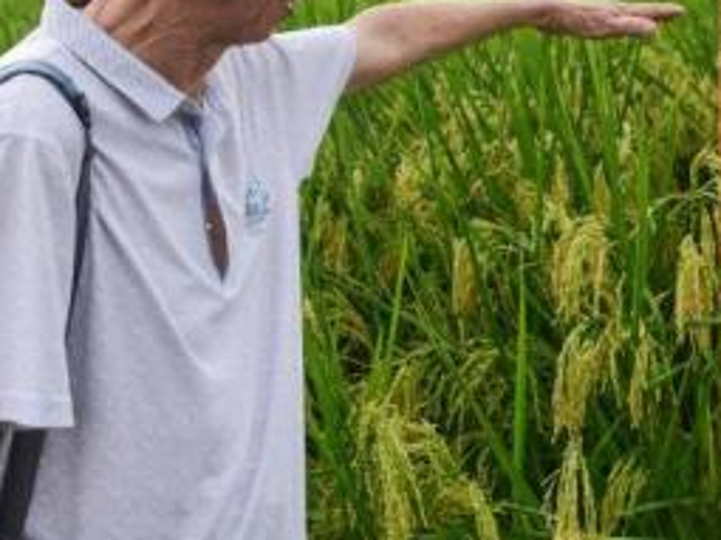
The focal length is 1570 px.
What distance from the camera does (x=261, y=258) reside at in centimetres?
218

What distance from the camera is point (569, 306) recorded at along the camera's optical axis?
8.71 ft

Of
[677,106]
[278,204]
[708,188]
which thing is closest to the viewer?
[278,204]

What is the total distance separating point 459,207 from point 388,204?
462 millimetres

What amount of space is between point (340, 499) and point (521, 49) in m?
1.65

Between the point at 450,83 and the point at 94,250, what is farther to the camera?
the point at 450,83

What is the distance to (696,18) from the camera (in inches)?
183

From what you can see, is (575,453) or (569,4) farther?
(569,4)

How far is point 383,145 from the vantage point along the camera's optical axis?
12.5ft

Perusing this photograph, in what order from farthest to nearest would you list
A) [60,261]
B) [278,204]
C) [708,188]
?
1. [708,188]
2. [278,204]
3. [60,261]

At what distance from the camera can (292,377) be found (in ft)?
7.39

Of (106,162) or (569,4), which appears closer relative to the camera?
(106,162)

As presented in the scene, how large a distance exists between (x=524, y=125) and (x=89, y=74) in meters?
1.53

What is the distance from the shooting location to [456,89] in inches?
162

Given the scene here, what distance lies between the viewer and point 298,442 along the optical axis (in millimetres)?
2290

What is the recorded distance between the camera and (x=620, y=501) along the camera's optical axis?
262 centimetres

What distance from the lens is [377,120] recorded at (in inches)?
166

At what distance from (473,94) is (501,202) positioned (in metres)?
0.50

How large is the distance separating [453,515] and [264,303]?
623 mm

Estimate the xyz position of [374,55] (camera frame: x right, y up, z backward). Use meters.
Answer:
(0.03, 0.39, -2.81)

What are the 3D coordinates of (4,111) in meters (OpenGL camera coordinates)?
(-0.41, 0.18, -1.82)

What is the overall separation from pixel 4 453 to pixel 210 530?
0.92 feet

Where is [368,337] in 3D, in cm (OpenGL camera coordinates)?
(2, -15, -341)
